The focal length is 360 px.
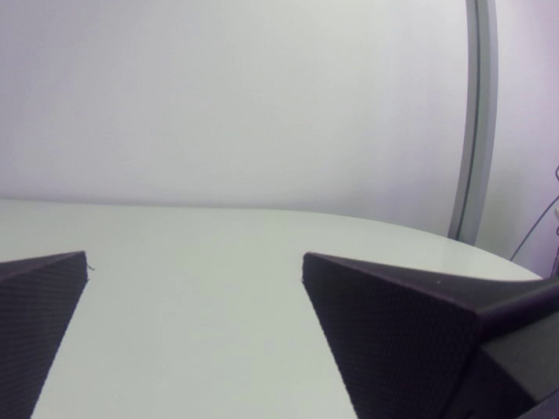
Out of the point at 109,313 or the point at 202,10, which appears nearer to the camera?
the point at 109,313

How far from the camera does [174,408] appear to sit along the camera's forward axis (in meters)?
0.26

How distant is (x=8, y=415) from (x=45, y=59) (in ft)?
2.66

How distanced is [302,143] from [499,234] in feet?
2.53

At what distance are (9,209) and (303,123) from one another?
68.2 cm

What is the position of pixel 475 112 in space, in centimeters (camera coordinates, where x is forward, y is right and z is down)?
(62.8, 40.3, -17.5)

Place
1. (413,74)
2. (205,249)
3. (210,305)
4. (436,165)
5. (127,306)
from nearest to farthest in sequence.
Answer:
(127,306)
(210,305)
(205,249)
(413,74)
(436,165)

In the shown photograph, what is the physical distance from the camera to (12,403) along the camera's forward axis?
0.184 feet

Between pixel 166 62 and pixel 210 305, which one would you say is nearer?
pixel 210 305

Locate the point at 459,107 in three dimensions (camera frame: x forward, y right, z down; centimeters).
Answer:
(85.9, 50.0, -25.2)

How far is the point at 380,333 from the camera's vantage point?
7.8cm

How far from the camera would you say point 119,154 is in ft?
2.37

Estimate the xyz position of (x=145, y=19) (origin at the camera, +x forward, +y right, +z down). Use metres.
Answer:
(0.642, -0.267, -0.400)

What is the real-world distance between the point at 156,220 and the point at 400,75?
0.65 metres

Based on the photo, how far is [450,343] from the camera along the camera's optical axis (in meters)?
0.06

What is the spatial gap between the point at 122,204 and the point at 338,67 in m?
0.58

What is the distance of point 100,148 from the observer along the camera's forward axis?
708mm

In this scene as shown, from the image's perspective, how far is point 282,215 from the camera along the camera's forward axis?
784 mm

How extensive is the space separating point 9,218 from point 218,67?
1.786 feet

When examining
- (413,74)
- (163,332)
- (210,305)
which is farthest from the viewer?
(413,74)

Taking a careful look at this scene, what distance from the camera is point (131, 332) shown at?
0.35 m

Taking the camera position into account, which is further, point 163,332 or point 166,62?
point 166,62

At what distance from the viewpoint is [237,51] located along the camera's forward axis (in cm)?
70.6
